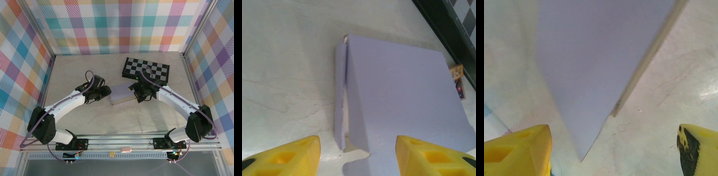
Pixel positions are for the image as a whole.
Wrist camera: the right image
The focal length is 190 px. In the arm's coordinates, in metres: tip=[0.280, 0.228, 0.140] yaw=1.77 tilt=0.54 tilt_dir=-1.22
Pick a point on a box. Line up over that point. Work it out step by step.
Box: at (602, 18)
Where the gripper would land: (680, 38)
Offset right in the picture ≈ -0.089 m
Offset up in the picture ≈ 0.008 m
Picture right, in the arm's axes = (cos(yaw), sin(yaw)) = (cos(1.77), sin(1.77)) = (-0.198, 0.980)
Picture up, in the arm's axes = (-sin(yaw), cos(yaw)) = (-0.980, -0.198)
Move = offset right × picture right + offset up × picture up = -0.089 × (-0.198, 0.980) + 0.008 × (-0.980, -0.198) = (0.010, -0.089) m
New position = tip + move = (0.280, 0.228) + (0.010, -0.089) = (0.290, 0.139) m
Distance to move = √(0.010² + (-0.089)²) = 0.090 m
Lined up to begin with (within 0.02 m)? 0.090 ≥ 0.02, so no
